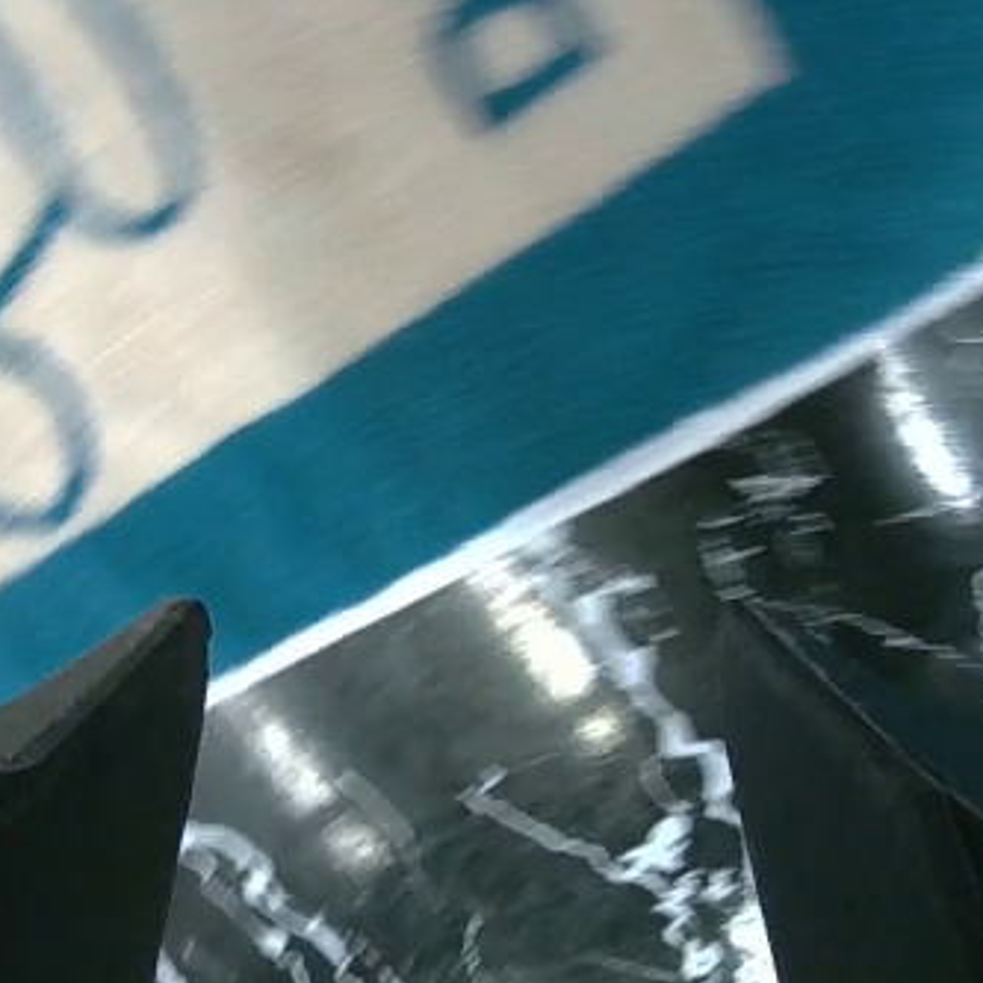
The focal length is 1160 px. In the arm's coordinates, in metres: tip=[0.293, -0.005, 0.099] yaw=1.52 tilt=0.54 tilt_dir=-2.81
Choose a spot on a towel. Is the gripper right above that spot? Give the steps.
Towel: pixel (90, 190)
Where the gripper would land: (560, 419)
Error right in the image ≈ -0.095 m
Error up in the image ≈ 0.043 m
Image right, in the arm's axes = (cos(yaw), sin(yaw)) = (cos(1.52), sin(1.52)) = (0.051, 0.999)
Image up, in the arm's axes = (-sin(yaw), cos(yaw)) = (-0.999, 0.051)
Move = error right × image right + error up × image up = -0.095 × (0.051, 0.999) + 0.043 × (-0.999, 0.051) = (-0.048, -0.093) m
Target = tip + move = (0.293, -0.005) + (-0.048, -0.093) = (0.245, -0.098) m
Length of the move = √((-0.048)² + (-0.093)²) = 0.105 m
Lined up (within 0.02 m)? 0.105 ≥ 0.02, so no
